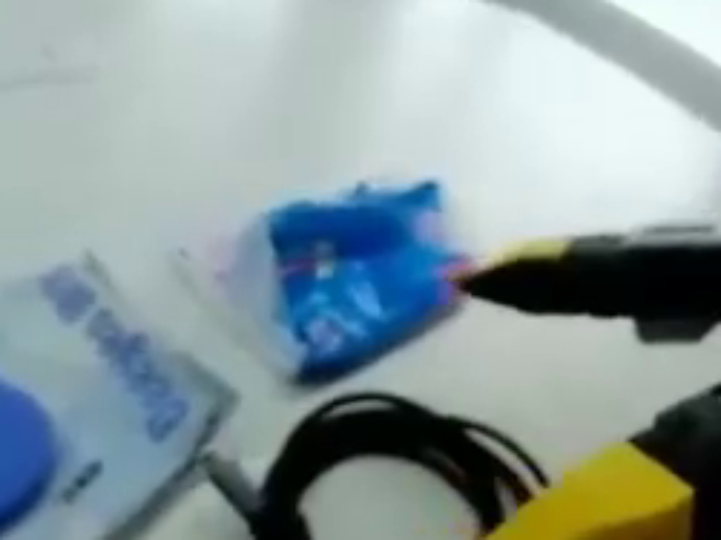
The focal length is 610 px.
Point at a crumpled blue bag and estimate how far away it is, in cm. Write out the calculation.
Pixel: (349, 271)
Endpoints: (298, 198), (373, 359)
Size in pixels = √((373 - 298)² + (359 - 198)²) = 178 px
Physical size ≈ 7.7 cm
Depth = focal length · physical size / size in pixels = 610 · 7.7 / 178 = 26.4 cm
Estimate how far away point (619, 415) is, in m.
0.31
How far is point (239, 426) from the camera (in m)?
0.21
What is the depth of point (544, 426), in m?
0.28
